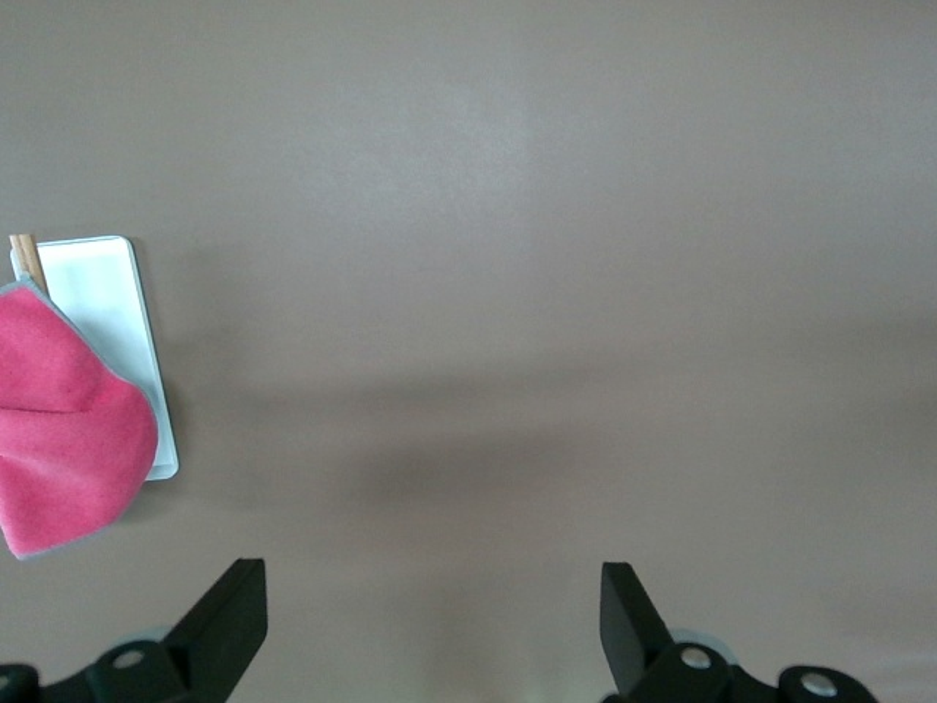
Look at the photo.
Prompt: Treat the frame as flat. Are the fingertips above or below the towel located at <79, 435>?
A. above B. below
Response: B

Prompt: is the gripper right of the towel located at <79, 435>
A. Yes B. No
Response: A

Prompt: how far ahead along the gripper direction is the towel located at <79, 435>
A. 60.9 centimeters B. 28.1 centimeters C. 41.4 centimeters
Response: B

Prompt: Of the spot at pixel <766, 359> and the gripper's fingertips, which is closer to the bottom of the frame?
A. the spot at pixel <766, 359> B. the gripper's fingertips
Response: B

